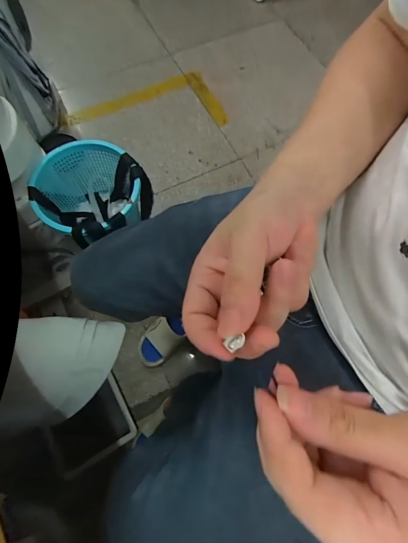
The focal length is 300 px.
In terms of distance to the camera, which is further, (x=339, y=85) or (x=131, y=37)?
(x=131, y=37)

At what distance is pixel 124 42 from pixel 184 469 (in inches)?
53.80

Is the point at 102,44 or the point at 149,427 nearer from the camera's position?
the point at 149,427

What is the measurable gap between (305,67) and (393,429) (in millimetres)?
1423

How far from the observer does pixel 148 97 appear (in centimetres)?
118.9

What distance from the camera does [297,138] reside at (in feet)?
0.846

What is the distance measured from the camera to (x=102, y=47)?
1.110m

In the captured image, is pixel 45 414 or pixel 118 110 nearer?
pixel 45 414

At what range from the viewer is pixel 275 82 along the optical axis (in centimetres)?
118.1

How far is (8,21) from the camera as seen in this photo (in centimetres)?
92.2

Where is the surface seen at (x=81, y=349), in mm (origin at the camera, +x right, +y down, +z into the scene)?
(-155, 99, 381)

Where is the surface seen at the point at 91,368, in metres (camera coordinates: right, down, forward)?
(-0.140, 0.120, 0.375)

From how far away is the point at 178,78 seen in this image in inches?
46.70

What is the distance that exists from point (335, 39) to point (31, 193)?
1266mm

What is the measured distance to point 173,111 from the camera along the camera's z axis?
3.681 ft

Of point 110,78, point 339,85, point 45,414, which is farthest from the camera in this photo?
point 110,78

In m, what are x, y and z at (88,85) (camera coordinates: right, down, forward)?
(-0.454, -0.736, 1.192)

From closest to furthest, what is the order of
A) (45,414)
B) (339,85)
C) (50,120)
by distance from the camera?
(339,85) < (45,414) < (50,120)

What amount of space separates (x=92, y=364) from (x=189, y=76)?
1.198m

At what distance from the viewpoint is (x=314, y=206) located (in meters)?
0.238

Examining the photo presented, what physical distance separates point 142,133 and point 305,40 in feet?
2.836

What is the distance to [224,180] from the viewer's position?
1058mm

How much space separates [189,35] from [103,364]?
144.3cm
